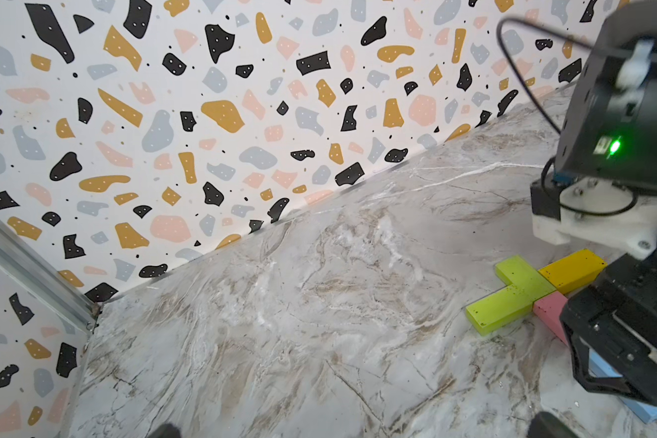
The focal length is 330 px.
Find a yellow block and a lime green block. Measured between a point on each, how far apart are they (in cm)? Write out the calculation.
Yellow block: at (573, 272), depth ≈ 35.1 cm
Lime green block: at (513, 270), depth ≈ 37.0 cm
Offset in the image plane ≈ 5.3 cm
Depth offset = 37.0 − 35.1 = 1.9 cm
Straight-line distance = √(offset in the image plane² + depth offset²) = √(5.3² + 1.9²) = 5.6 cm
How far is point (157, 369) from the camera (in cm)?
42.7
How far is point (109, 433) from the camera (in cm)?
37.9
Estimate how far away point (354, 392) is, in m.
0.34
